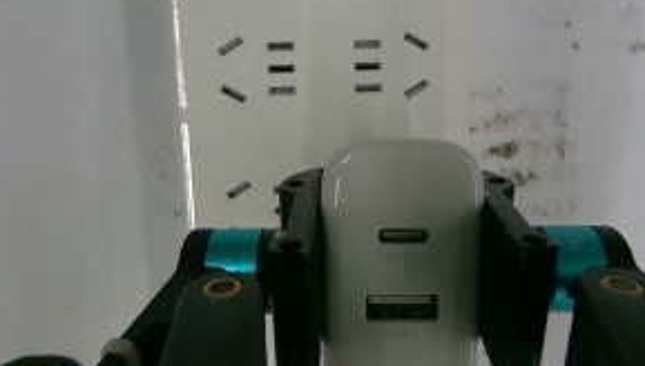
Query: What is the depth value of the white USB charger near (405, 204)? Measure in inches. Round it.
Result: 4
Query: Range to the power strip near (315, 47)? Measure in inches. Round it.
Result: 6
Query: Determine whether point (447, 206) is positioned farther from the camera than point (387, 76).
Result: no
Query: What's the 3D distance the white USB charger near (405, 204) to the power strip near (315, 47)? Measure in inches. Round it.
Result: 3
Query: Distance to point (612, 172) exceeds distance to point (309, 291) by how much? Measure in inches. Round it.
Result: 4
